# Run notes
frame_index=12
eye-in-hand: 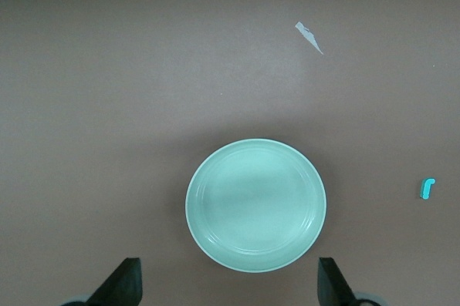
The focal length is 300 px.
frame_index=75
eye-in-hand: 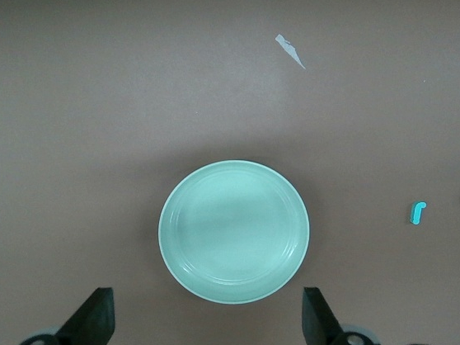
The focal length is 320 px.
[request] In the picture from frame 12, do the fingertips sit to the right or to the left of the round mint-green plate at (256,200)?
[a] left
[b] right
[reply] a
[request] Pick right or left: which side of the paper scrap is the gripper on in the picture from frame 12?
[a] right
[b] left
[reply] b
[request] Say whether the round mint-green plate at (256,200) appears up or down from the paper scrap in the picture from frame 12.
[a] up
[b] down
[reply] b
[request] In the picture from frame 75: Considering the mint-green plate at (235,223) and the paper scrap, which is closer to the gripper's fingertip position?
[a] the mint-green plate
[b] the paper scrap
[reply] a
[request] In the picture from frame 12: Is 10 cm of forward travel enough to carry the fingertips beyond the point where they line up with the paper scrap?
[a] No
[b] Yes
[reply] a
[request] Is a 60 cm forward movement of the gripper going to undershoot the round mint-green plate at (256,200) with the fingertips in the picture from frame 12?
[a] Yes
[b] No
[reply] b
